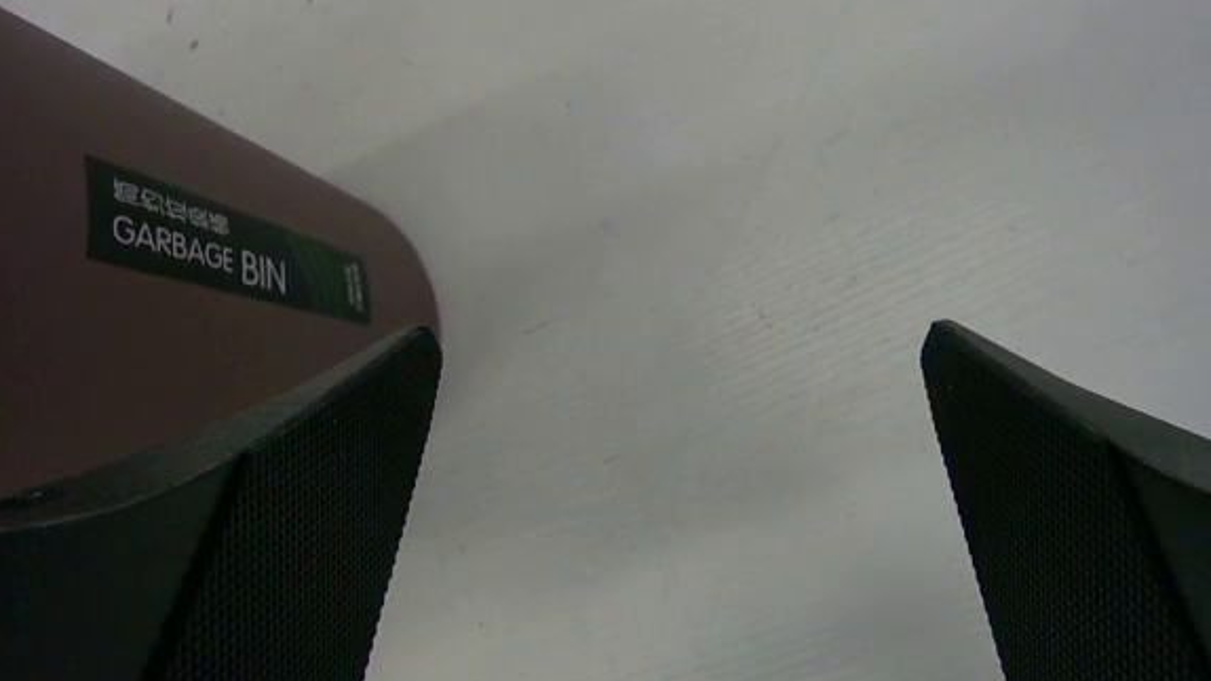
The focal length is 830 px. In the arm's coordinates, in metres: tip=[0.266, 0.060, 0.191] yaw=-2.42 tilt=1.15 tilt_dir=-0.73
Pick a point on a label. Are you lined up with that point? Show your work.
Label: pixel (152, 226)
Going straight down, the gripper lands at: (809, 392)
Error right in the picture ≈ -0.144 m
Error up in the picture ≈ 0.033 m
Picture right, in the arm's axes = (cos(yaw), sin(yaw)) = (cos(-2.42), sin(-2.42)) = (-0.751, -0.661)
Picture up, in the arm's axes = (-sin(yaw), cos(yaw)) = (0.661, -0.751)
Move = error right · picture right + error up · picture up = -0.144 · (-0.751, -0.661) + 0.033 · (0.661, -0.751) = (0.130, 0.070) m
New position = tip + move = (0.266, 0.060) + (0.130, 0.070) = (0.396, 0.130) m
Length of the move = √(0.130² + 0.070²) = 0.148 m
Lined up (within 0.02 m)? 0.148 ≥ 0.02, so no
